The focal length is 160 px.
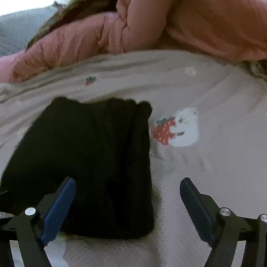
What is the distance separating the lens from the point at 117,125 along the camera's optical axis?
20.8 cm

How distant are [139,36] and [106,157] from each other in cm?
41.7

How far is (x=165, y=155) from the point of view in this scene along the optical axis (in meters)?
0.217

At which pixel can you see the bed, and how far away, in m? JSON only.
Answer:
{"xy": [205, 22], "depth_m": 0.345}

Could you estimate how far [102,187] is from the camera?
13.8 centimetres

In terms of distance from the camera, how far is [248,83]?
0.310 metres

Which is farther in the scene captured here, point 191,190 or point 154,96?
point 154,96

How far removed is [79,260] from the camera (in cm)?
11.3

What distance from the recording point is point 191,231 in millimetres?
126

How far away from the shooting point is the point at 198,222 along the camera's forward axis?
0.074 m

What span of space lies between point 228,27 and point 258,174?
0.383 meters

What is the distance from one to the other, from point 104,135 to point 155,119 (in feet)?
0.374

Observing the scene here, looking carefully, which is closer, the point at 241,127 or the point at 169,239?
the point at 169,239

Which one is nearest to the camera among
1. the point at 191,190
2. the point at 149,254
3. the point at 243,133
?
the point at 191,190

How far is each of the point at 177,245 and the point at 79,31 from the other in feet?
2.047

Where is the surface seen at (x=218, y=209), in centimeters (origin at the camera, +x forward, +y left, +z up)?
(7.1, -4.9, -4.2)

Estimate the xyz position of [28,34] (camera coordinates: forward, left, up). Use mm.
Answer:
(866, 850, 830)

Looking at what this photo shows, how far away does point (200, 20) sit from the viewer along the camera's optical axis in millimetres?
350
